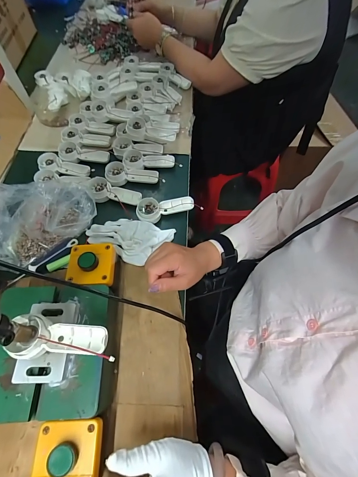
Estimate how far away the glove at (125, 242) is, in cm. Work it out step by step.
Edges: (86, 234), (175, 231)
True span ≈ 16.5 cm
Apparent span = sqrt((175 - 86)^2 + (234 - 231)^2) = 89 px
Focal length ≈ 250 px
Distance from the camera = focal length * true span / apparent span = 250 * 16.5 / 89 = 46.3 cm
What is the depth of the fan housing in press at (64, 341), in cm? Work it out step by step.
Edges: (0, 336), (107, 339)
True span ≈ 12.3 cm
Apparent span = sqrt((107 - 0)^2 + (339 - 336)^2) = 107 px
Distance from the camera = focal length * true span / apparent span = 250 * 12.3 / 107 = 28.7 cm
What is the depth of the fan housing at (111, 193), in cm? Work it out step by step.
Edges: (90, 189), (141, 194)
True span ≈ 10.3 cm
Apparent span = sqrt((141 - 90)^2 + (194 - 189)^2) = 51 px
Distance from the camera = focal length * true span / apparent span = 250 * 10.3 / 51 = 50.5 cm
